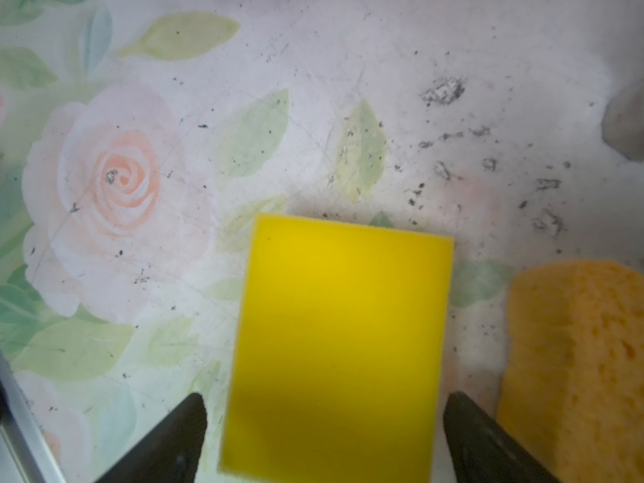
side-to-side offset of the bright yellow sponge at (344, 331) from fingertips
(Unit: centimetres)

right: 0.7 cm

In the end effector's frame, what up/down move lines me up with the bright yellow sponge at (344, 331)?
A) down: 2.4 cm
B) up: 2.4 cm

B)

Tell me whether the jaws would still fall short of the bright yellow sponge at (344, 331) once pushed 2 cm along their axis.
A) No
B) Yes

A)

